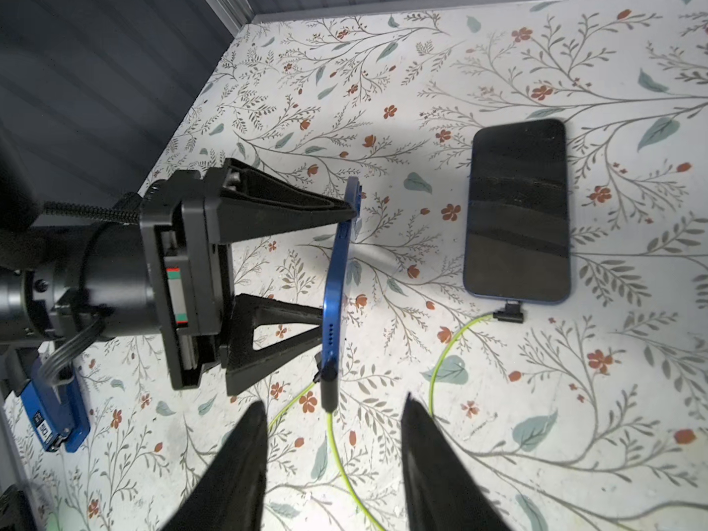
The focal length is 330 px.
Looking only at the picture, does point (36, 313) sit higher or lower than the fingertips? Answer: higher
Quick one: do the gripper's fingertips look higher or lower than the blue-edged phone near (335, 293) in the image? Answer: lower
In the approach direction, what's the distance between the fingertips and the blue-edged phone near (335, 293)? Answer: 0.062 meters
